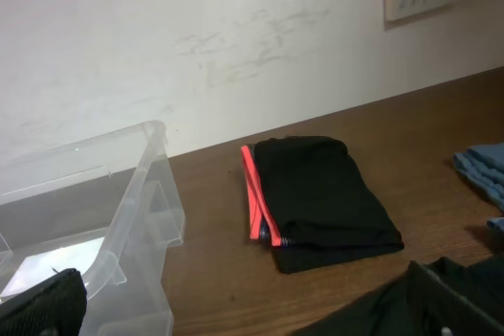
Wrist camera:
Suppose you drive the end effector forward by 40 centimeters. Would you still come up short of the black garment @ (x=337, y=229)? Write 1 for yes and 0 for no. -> 0
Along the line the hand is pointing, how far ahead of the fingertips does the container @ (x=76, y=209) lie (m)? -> 0.303 meters
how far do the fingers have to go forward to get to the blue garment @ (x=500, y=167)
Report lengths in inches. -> 9.1 inches
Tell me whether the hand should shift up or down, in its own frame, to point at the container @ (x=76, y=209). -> down
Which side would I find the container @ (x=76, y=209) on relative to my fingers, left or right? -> left
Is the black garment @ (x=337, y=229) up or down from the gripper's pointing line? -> down
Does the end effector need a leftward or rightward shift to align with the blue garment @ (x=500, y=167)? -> right
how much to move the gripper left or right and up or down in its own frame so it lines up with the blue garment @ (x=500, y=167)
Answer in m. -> 0.287 meters to the right, 0.062 meters down
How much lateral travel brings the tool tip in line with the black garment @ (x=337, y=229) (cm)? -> 10.2 centimeters to the right
